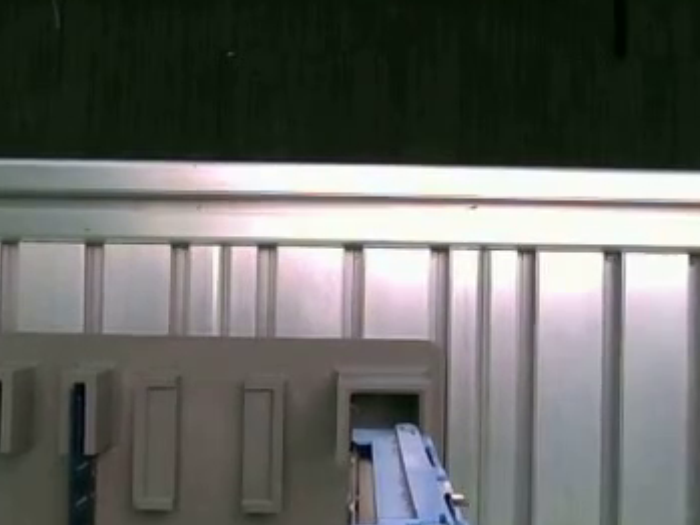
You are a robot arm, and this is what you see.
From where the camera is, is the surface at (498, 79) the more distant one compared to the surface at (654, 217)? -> Yes
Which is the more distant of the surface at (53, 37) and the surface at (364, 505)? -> surface at (53, 37)
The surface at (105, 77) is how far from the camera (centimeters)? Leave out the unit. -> 114
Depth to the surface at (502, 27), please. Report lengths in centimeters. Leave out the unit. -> 113
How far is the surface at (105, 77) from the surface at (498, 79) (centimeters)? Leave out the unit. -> 56
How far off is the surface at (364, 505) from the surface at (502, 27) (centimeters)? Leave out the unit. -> 104
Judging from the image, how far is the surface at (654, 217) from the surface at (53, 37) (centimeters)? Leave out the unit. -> 101
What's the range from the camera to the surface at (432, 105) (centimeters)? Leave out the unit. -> 113
